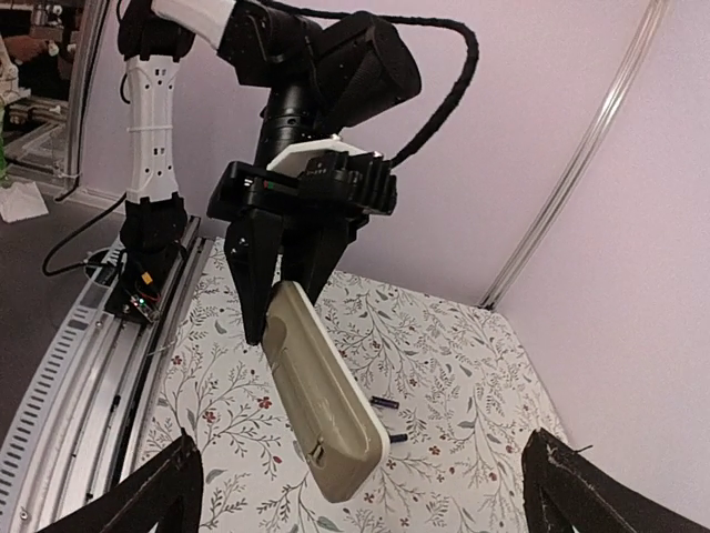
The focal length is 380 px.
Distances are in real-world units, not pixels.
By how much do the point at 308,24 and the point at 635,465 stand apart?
76.7 cm

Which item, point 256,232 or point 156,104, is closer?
point 256,232

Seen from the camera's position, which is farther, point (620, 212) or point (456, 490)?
point (620, 212)

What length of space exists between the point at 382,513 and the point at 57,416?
39.2 cm

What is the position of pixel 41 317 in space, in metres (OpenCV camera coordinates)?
(-0.427, 0.072, 0.387)

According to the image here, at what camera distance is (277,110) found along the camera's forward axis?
10.18 inches

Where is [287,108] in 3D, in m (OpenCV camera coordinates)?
(-0.050, -0.113, 0.256)

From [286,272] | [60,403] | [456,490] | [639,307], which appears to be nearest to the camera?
[286,272]

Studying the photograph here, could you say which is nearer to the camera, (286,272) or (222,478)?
(286,272)

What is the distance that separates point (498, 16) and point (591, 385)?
716mm

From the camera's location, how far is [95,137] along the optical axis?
593mm

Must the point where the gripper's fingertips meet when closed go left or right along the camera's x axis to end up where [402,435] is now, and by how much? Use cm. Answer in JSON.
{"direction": "right", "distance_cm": 6.2}

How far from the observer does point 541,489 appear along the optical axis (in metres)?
0.080

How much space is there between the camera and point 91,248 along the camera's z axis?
52.9 centimetres

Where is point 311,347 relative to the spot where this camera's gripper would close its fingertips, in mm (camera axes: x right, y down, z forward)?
(-24, -12, 88)

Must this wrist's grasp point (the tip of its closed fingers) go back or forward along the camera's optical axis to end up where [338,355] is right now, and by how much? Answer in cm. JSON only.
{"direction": "forward", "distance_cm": 8.2}

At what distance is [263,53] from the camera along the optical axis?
0.247 m

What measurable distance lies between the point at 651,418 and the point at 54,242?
1.042 metres

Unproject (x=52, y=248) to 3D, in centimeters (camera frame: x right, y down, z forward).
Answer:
(-50.0, -2.6, 48.4)

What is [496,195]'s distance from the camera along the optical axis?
79.0 cm

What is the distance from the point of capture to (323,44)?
23.7 cm

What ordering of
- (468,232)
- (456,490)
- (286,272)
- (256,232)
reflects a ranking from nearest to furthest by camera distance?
(256,232), (286,272), (456,490), (468,232)

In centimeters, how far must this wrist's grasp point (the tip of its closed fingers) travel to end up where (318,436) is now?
6.2

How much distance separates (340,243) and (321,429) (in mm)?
121

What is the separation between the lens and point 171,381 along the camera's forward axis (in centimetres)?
42.1

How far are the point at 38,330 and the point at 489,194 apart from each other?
856 millimetres

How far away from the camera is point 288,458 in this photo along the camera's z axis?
1.328ft
